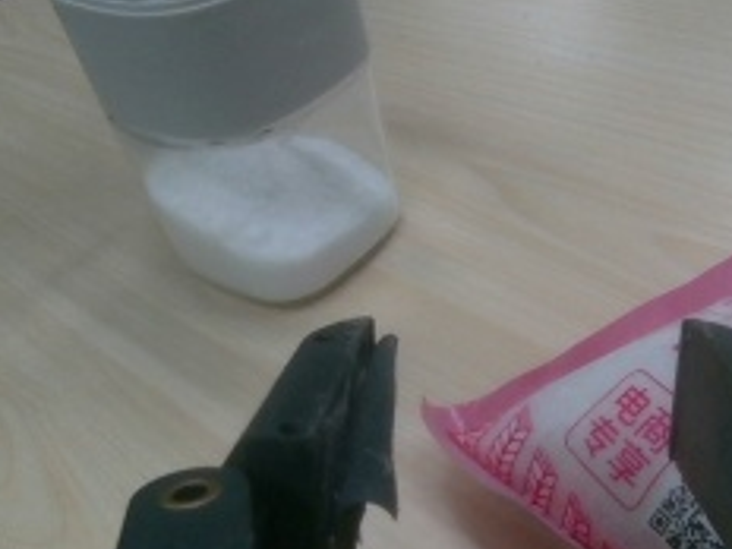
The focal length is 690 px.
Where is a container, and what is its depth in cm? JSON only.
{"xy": [238, 118], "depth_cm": 18.6}
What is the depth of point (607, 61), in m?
0.343
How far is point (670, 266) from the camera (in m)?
0.237
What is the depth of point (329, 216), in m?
0.231
